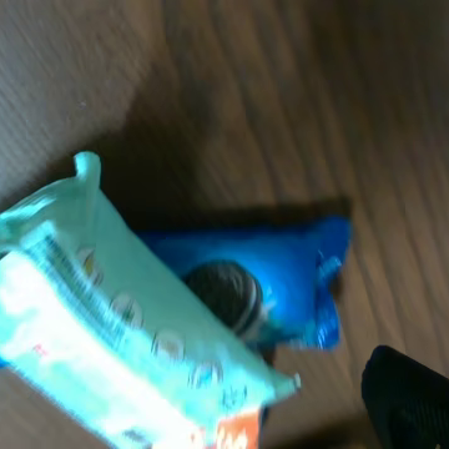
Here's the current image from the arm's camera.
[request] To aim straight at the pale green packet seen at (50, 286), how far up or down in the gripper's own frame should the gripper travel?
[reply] Shift 0.7cm up to line up.
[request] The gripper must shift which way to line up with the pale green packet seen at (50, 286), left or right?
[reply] Going by the photo, left.
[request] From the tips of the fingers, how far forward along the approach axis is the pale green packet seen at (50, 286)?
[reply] Around 2.4cm to go.
